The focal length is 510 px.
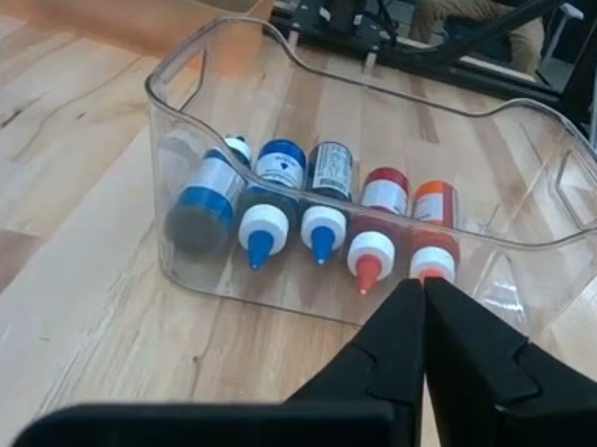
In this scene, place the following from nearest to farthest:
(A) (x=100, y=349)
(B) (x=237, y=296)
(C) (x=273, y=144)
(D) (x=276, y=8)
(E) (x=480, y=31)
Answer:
(A) (x=100, y=349), (B) (x=237, y=296), (C) (x=273, y=144), (E) (x=480, y=31), (D) (x=276, y=8)

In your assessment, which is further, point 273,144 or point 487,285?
point 273,144

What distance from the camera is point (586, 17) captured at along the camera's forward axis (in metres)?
0.67

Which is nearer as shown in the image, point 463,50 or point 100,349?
point 100,349

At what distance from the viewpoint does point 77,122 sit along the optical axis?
1.345 ft

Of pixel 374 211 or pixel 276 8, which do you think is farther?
pixel 276 8

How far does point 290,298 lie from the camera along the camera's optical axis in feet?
0.95

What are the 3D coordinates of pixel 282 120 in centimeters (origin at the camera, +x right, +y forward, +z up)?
(-1.3, 48.1, 9.7)

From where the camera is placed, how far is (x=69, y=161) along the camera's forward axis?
1.205ft

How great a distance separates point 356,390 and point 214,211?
194mm

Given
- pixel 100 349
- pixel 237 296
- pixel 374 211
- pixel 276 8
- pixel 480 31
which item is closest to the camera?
pixel 374 211

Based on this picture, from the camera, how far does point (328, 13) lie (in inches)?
26.78

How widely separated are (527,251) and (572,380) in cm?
18.4

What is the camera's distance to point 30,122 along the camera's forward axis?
397 mm

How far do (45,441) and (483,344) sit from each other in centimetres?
5.5

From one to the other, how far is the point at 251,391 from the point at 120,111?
28.4cm

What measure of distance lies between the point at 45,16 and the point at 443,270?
499mm

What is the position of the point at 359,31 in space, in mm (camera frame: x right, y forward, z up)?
(86, 700, 270)

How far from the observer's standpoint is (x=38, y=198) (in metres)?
0.33

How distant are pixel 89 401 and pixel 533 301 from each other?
0.708 feet

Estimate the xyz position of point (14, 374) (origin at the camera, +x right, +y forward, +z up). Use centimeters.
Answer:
(-11.8, 23.6, -6.4)

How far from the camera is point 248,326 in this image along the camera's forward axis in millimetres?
279

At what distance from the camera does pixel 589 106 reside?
0.68 meters
